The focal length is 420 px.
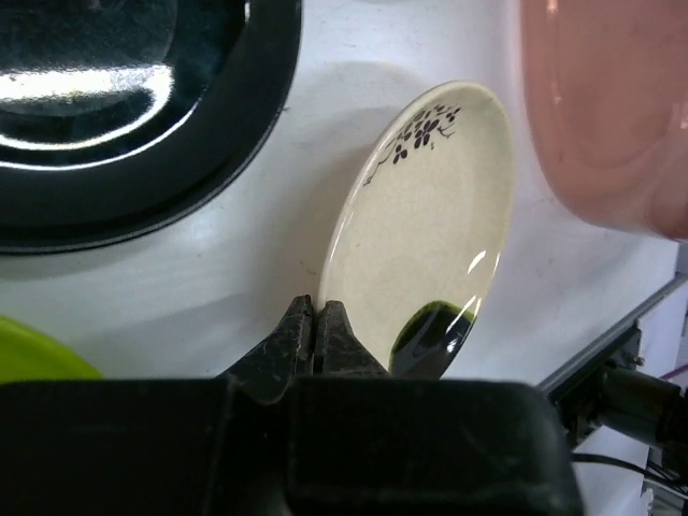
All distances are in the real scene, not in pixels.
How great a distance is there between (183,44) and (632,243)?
456 mm

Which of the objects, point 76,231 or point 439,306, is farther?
point 439,306

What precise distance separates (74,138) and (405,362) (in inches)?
6.71

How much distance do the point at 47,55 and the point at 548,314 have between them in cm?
34.6

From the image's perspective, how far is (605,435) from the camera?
0.490m

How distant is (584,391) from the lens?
397 mm

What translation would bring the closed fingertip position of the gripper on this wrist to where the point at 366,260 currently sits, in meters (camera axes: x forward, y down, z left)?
(0.033, -0.017, -0.018)

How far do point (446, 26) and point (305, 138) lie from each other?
0.099m

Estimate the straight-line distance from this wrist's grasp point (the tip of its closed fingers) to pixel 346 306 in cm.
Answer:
3.1

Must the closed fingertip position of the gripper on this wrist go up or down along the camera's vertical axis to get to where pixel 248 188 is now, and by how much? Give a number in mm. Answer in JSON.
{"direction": "up", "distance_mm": 44}

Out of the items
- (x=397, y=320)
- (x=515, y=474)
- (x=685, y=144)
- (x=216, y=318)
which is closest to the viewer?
(x=515, y=474)

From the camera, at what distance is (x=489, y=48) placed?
22.7 cm

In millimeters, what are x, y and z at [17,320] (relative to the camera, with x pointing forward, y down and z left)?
(121, 17, 92)

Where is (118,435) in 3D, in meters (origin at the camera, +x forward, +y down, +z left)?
(0.032, 0.013, 0.017)

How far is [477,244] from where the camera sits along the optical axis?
22.9cm

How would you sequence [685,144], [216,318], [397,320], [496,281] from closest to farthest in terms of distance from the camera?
[216,318] < [397,320] < [496,281] < [685,144]

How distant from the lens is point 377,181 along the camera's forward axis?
17.0 centimetres

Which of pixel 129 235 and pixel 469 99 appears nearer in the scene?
pixel 129 235

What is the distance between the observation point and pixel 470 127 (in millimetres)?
187

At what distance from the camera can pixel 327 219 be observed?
0.183 metres

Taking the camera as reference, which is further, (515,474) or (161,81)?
(161,81)

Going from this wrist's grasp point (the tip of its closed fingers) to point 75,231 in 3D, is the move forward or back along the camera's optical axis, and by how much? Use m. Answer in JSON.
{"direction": "back", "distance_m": 0.038}

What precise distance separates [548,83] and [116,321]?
27.8 centimetres

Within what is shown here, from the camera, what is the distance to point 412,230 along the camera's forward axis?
20.0cm

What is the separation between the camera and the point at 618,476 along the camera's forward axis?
562 millimetres

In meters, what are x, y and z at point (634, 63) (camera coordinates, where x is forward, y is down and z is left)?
(0.341, -0.162, -0.244)
